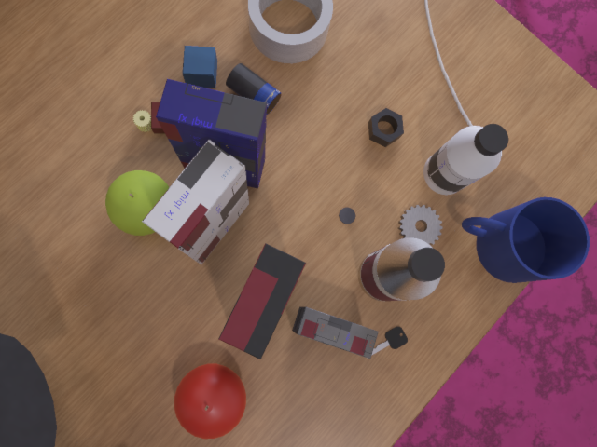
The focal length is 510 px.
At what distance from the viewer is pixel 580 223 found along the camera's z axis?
0.557 meters

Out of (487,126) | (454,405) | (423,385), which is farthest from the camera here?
(454,405)

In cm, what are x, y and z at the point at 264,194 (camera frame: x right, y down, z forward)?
(-4.1, -3.6, 62.1)

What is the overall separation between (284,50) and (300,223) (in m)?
0.210

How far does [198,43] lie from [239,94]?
3.68 inches

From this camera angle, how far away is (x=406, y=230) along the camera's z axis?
0.617 metres

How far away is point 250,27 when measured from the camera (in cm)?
63.1

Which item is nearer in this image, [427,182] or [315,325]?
[315,325]

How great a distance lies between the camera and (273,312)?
0.421m

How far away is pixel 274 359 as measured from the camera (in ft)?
1.938

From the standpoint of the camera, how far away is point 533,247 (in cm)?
63.1

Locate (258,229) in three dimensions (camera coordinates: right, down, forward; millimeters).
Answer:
(-48, 7, 614)

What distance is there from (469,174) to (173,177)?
1.118ft

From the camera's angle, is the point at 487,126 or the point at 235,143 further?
the point at 487,126

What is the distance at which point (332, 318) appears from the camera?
0.521 metres

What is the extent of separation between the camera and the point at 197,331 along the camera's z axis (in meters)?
0.590

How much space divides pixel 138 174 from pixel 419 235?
1.092 feet
